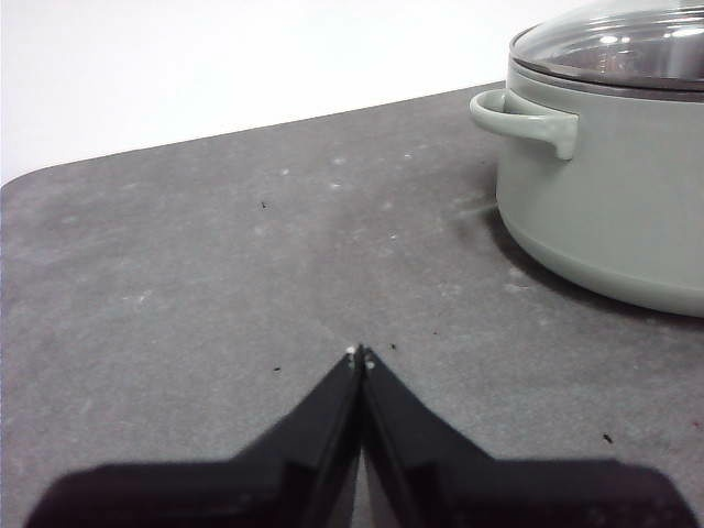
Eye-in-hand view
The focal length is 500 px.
I'd like the distance from the camera to pixel (118,136).
[a] 45.7 centimetres
[b] 70.9 centimetres

b

Depth estimate for pixel (607,188), please.
[a] 26.6 centimetres
[b] 189.7 centimetres
[c] 51.2 centimetres
[d] 98.6 centimetres

a

Find the distance between pixel (415,45) and the camera.
[a] 202.5 centimetres
[b] 74.4 centimetres
[c] 333.9 centimetres
[d] 122.8 centimetres

b

